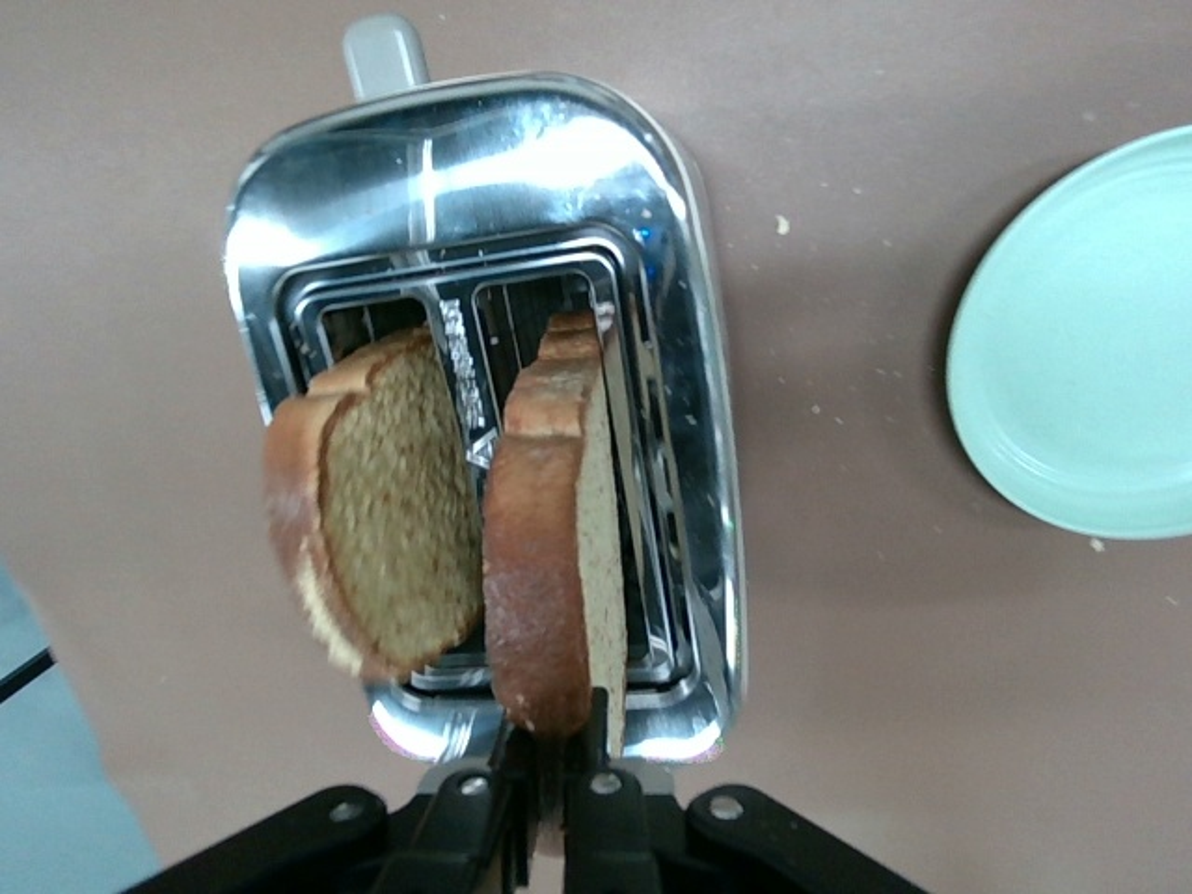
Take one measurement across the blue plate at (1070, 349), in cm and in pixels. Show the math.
True span: about 18.0 cm
Opposite edges: (1070, 176), (1070, 528)
Span in the image = 528 - 176 = 352 px
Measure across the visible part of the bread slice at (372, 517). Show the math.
True span: about 10.2 cm
Opposite edges: (337, 364), (409, 673)
Span in the image = sqrt((409 - 337)^2 + (673 - 364)^2) = 317 px
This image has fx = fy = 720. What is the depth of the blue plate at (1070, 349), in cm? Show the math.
Depth = focal length * true span / span in the image = 720 * 18.0 / 352 = 36.8 cm
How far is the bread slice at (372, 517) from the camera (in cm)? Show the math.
Depth = focal length * true span / span in the image = 720 * 10.2 / 317 = 23.2 cm
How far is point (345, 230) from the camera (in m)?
0.215
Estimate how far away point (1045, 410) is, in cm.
37.6
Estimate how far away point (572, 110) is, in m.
0.197
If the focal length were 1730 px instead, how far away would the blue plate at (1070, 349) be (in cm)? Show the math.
Depth = focal length * true span / span in the image = 1730 * 18.0 / 352 = 88.5 cm
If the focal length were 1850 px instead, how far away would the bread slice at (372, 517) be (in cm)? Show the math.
Depth = focal length * true span / span in the image = 1850 * 10.2 / 317 = 59.5 cm
